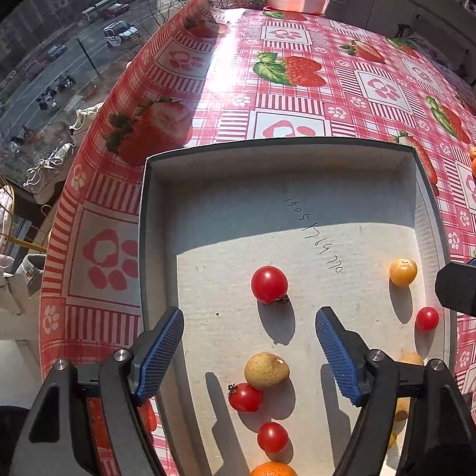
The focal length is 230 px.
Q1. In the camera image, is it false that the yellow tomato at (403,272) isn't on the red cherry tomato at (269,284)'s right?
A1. yes

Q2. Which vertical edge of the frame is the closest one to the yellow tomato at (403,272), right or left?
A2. right

